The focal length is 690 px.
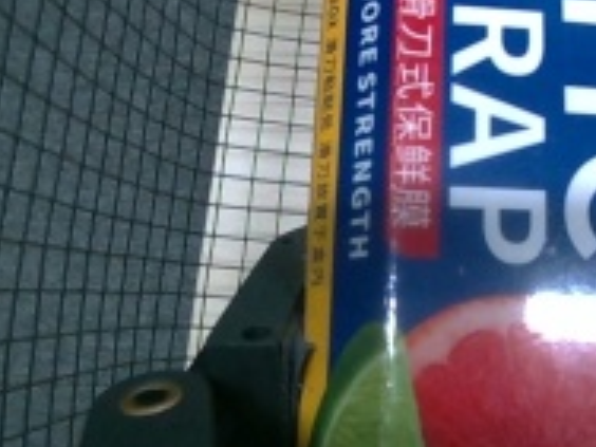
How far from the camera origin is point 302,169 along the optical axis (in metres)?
0.343

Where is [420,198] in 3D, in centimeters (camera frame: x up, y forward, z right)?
(0.3, 7.0, 1.3)

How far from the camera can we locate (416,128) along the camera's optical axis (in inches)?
2.83

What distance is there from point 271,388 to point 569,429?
0.031 m

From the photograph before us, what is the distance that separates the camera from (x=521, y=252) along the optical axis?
6.8cm

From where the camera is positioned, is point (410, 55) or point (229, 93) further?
point (229, 93)

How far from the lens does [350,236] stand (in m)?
0.072

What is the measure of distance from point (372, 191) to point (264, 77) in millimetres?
289

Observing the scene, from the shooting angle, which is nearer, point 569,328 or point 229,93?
point 569,328

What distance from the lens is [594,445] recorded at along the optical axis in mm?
62

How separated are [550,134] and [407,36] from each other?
19mm

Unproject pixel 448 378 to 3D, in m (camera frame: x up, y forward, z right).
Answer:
(-0.015, 0.066, 0.015)

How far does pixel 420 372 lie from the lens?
66mm

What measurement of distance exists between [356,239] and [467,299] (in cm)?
1.3

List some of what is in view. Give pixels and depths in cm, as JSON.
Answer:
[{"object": "box", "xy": [562, 242], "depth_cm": 6.8}]

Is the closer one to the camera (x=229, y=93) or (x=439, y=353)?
(x=439, y=353)

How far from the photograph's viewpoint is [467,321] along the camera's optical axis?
2.63 inches

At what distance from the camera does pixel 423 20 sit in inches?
2.95
